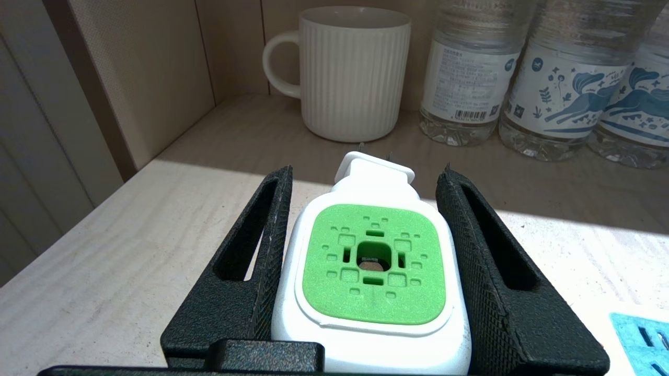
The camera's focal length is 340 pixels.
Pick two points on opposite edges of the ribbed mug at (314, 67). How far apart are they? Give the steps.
True size ≈ 13.1 cm
Edge pixels: (262, 60), (403, 81)
Size in the image = √((403 − 262)² + (81 − 60)²) = 143 px
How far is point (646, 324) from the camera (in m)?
0.174
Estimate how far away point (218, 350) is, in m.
0.061
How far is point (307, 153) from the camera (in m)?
0.294
